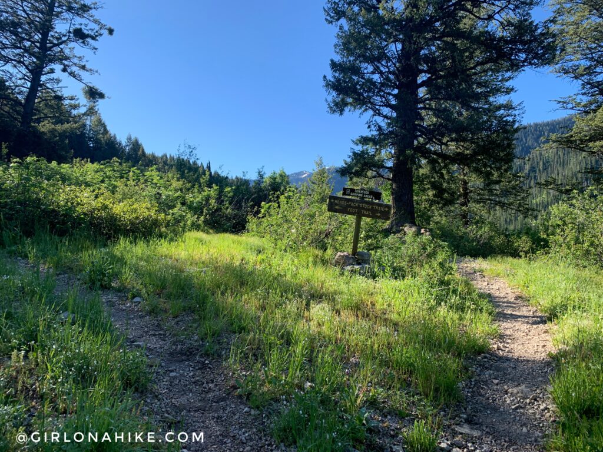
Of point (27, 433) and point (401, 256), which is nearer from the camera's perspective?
point (27, 433)

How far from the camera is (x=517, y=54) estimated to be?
38.4 ft

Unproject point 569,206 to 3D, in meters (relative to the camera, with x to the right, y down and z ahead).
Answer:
(8.86, -0.63, 10.35)

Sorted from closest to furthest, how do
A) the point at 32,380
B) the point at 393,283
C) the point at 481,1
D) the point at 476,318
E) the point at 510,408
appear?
the point at 32,380, the point at 510,408, the point at 476,318, the point at 393,283, the point at 481,1

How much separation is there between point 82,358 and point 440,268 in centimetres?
589

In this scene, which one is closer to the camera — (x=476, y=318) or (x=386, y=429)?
(x=386, y=429)

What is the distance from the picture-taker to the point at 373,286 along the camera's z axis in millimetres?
5695

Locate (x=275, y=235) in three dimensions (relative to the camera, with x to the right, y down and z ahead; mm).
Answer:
(-741, 275, 8859)

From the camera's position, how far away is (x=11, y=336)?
2891mm

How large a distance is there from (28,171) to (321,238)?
25.9 feet

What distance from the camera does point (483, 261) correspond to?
34.0 feet

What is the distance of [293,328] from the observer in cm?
378

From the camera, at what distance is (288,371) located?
9.93ft

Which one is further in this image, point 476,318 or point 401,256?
point 401,256

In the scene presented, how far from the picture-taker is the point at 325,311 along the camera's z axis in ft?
14.4

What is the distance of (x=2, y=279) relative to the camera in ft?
13.4

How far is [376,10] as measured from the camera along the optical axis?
12219mm

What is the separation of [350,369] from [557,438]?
1672 millimetres

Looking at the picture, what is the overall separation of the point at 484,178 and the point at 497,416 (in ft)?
46.7

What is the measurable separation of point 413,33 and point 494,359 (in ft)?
38.8

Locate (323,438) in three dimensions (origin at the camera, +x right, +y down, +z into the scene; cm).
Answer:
(15, 147, 216)

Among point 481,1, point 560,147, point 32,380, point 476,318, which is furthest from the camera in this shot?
point 560,147

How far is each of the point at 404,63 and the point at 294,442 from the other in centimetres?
1374
